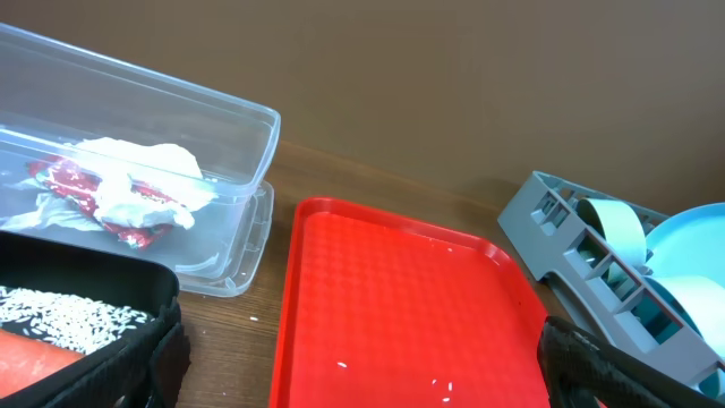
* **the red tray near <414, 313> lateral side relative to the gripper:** right
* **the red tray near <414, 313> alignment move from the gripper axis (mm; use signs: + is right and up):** (50, -181)
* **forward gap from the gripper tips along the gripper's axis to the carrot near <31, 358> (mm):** 64
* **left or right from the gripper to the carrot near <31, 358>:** left
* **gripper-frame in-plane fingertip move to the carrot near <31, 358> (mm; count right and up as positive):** (-172, -83)
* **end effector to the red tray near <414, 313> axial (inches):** 8.1
